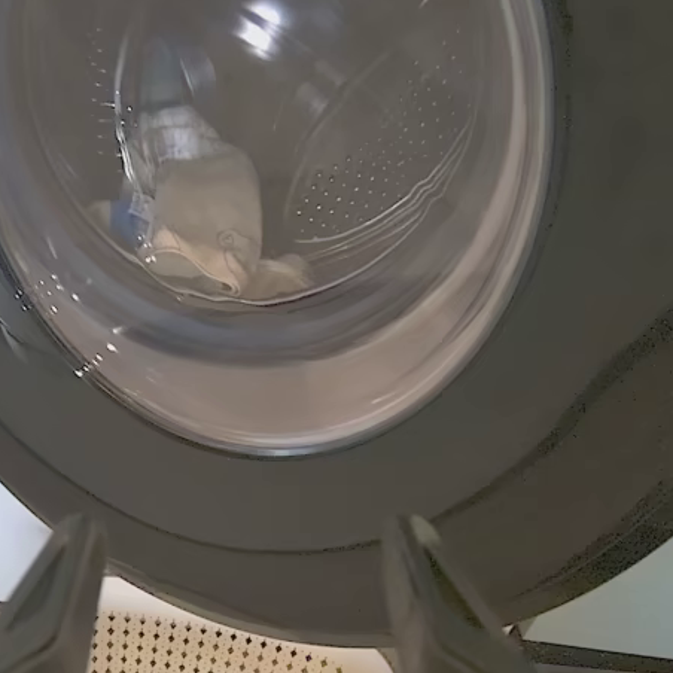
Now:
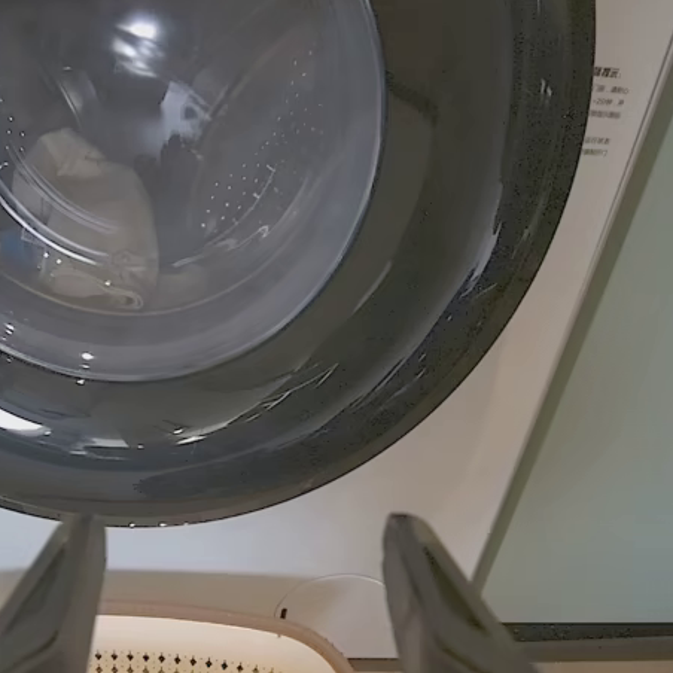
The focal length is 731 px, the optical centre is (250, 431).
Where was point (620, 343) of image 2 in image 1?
out of view
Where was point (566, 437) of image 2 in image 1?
hidden
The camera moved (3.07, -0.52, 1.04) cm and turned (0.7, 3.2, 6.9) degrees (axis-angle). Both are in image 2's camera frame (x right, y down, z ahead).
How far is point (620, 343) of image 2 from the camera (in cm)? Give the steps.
In image 1: out of view, so can't triangulate
Estimated depth ≈ 47.4 cm
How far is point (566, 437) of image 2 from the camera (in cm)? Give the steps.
In image 1: hidden, so can't triangulate
Estimated depth ≈ 51.8 cm
